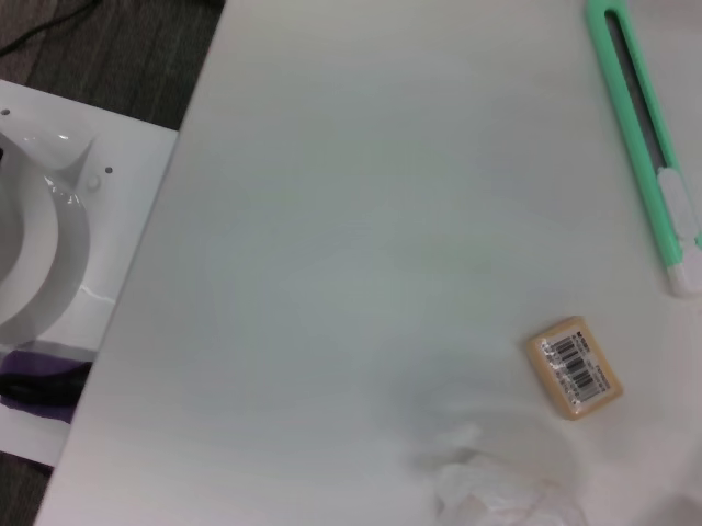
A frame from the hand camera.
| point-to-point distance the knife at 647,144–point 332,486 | 6.9 inches. |
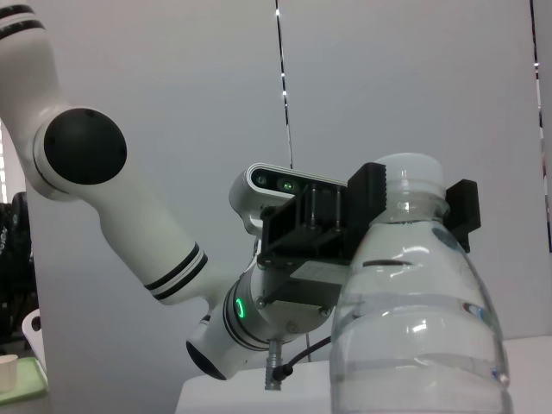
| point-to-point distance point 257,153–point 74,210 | 11.3 inches. |
